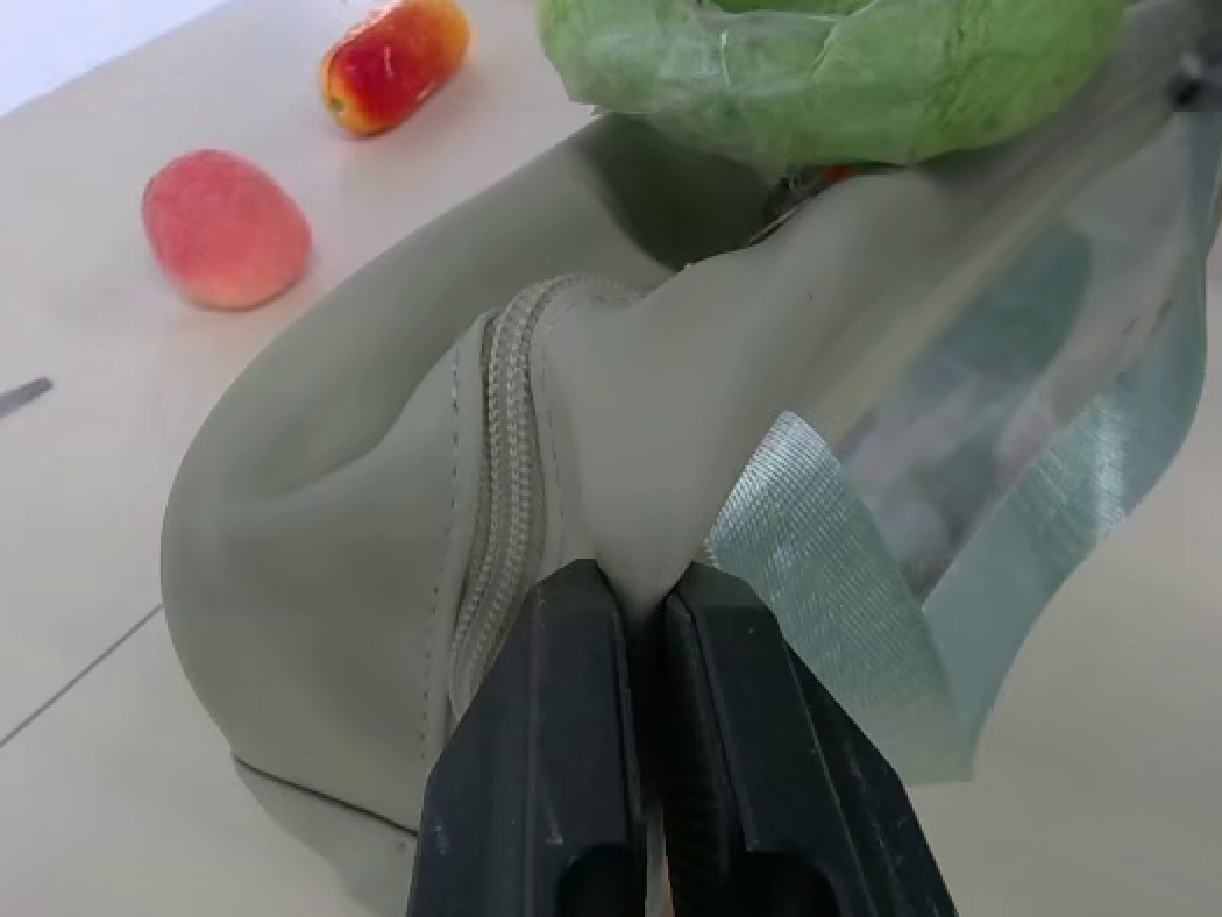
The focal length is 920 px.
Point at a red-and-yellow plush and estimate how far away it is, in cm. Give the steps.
Position in the image: (392, 54)
Edge pixels: (360, 24), (427, 96)
Size in pixels = √((427 − 360)² + (96 − 24)²) = 98 px
Actual size ≈ 4.6 cm
Depth = focal length × actual size / size in pixels = 920 × 4.6 / 98 = 43.2 cm
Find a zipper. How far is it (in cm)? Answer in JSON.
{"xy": [496, 496], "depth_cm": 10.5}
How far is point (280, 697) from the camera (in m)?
0.13
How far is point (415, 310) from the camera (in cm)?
12.3
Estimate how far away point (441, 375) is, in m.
0.11
